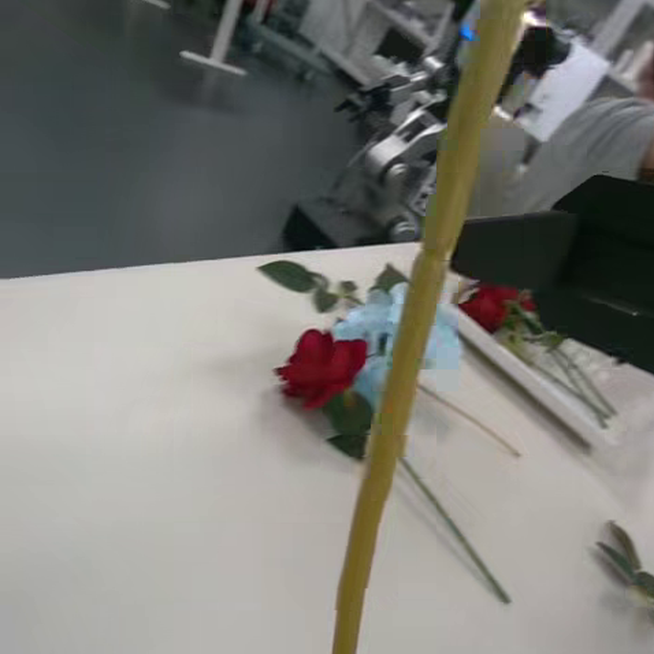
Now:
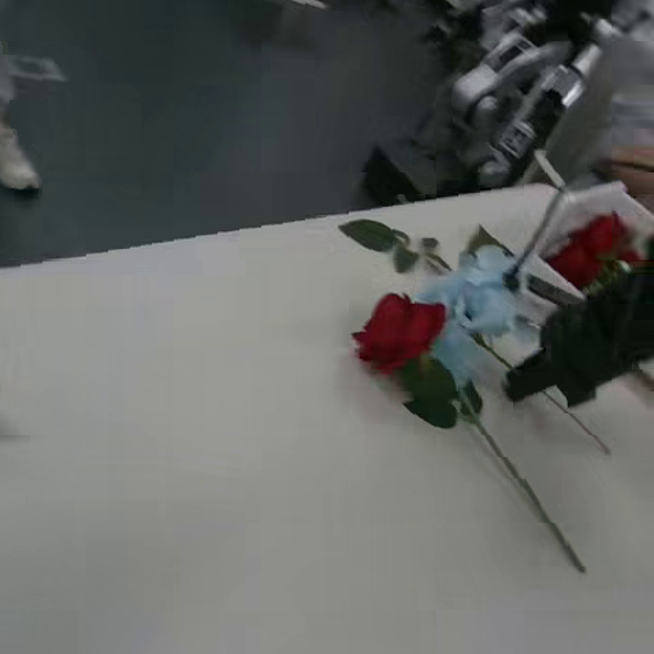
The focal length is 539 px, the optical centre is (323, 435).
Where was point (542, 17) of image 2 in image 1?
[444, 99]
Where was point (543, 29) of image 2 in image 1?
[445, 109]
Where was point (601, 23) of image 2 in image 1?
[493, 109]
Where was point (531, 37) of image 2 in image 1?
[436, 114]
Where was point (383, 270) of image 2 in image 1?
[303, 309]
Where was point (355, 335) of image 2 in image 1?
[277, 371]
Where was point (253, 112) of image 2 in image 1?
[174, 165]
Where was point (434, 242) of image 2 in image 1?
[352, 286]
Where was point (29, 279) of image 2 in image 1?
out of view
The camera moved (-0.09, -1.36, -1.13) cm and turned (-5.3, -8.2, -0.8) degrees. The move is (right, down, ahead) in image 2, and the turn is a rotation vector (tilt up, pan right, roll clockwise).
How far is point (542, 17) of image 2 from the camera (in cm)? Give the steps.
In image 1: (444, 99)
Lens distortion: too large to triangulate
Estimated depth ~ 201.0 cm
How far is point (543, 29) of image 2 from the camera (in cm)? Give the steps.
In image 1: (445, 109)
Lens distortion: too large to triangulate
Estimated depth ~ 202.0 cm
